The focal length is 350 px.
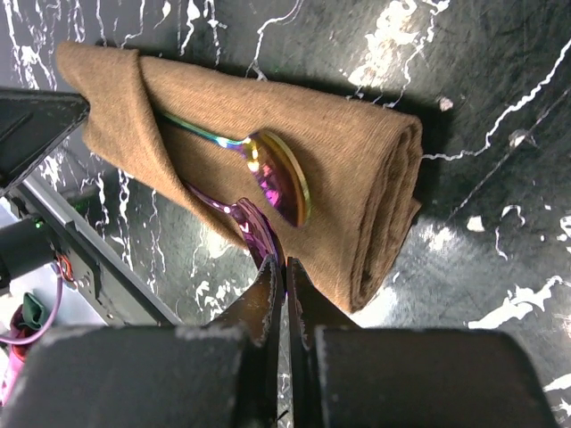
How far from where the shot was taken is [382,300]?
18.2cm

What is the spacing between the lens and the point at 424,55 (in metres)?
0.125

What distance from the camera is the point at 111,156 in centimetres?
24.1

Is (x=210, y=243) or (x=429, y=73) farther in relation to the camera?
(x=210, y=243)

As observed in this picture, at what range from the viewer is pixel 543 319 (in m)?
0.138

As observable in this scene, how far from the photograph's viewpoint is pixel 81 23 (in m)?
0.238

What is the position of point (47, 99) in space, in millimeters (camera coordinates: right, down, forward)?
(-158, -77, 226)

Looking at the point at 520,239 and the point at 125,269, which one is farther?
the point at 125,269

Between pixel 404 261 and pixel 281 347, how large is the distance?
0.390 ft

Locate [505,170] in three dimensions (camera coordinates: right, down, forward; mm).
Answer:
(78, -17, 125)

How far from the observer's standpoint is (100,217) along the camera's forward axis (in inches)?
13.90

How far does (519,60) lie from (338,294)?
0.110 meters

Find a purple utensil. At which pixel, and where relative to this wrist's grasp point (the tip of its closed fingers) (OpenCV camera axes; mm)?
[252, 227], offset (-14, -15, -1)

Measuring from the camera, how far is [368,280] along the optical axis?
154 millimetres

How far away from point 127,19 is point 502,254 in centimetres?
23.8

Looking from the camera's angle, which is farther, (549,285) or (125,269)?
(125,269)

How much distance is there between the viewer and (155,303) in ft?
1.187

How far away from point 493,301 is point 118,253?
1.122 ft

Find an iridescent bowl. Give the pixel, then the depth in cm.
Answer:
(278, 176), 14.3 cm
